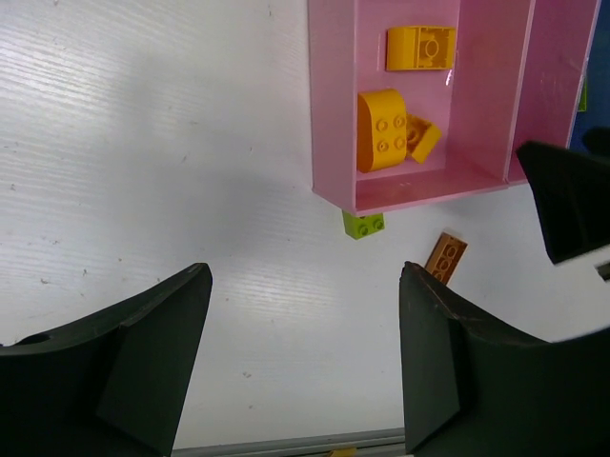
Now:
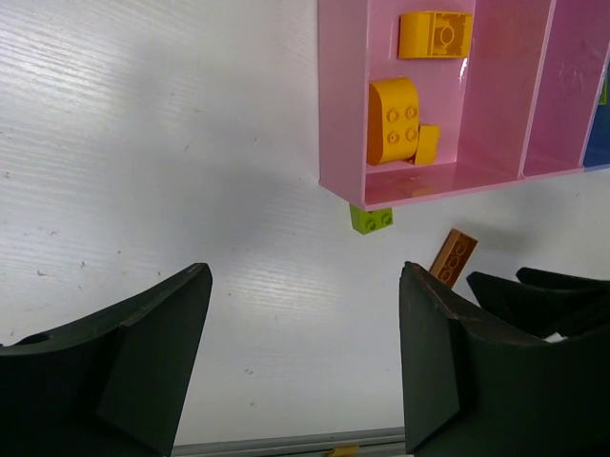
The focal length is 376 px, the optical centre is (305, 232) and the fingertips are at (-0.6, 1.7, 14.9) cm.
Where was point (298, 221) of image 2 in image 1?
[293, 227]
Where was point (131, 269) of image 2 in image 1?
[131, 276]
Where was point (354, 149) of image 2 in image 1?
[345, 157]
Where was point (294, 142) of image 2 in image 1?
[288, 151]
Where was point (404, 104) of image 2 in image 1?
[392, 114]
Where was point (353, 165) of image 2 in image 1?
[344, 172]
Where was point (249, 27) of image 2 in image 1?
[242, 42]
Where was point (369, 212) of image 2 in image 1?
[361, 218]
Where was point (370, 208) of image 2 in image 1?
[361, 213]
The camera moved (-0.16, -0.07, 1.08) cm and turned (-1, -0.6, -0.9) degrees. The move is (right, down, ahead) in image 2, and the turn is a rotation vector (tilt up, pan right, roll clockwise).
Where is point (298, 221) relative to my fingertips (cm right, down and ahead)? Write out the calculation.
Same point in image 1: (293, 227)
Lens distortion: small
With the camera's turn undone = (293, 227) rotated by (1, 0.6, 0.9) degrees = (297, 220)
Parallax in x = 297 - 298 = -1 px, too small to triangulate
Estimated depth ≈ 31.6 cm
Right of the camera = (x - centre x) × depth / focal length = (298 - 305) × 31.6 / 376 = -0.6 cm
Down from the camera = (y - centre y) × depth / focal length = (221 - 232) × 31.6 / 376 = -0.9 cm
From the fingertips = (right, down, depth) - fingertips = (-0.6, -0.9, 31.6) - (-0.6, 1.7, 14.9) = (0.0, -2.6, 16.7) cm
Would closing now pinch that exact spot? no
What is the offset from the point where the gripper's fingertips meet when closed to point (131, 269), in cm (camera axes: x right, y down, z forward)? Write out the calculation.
Same point in image 1: (131, 276)
Lens distortion: small
With the camera's turn undone = (131, 276) rotated by (1, 0.6, 0.9) degrees = (135, 266)
Parallax in x = 135 - 131 = 4 px, too small to triangulate
Estimated depth ≈ 27.5 cm
Right of the camera = (x - centre x) × depth / focal length = (131 - 305) × 27.5 / 376 = -12.7 cm
Down from the camera = (y - centre y) × depth / focal length = (269 - 232) × 27.5 / 376 = 2.7 cm
From the fingertips = (right, down, depth) - fingertips = (-12.7, 2.7, 27.5) - (-0.6, 1.7, 14.9) = (-12.1, 1.0, 12.6) cm
Would closing now pinch that exact spot? no
